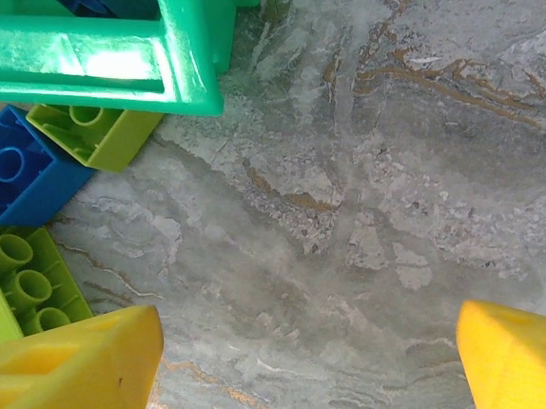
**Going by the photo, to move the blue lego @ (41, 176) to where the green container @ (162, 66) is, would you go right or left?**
Right

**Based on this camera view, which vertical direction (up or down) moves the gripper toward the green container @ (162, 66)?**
Up

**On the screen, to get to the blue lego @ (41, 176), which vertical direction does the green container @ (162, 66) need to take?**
Down

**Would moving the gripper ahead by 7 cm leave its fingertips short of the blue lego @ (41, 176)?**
No

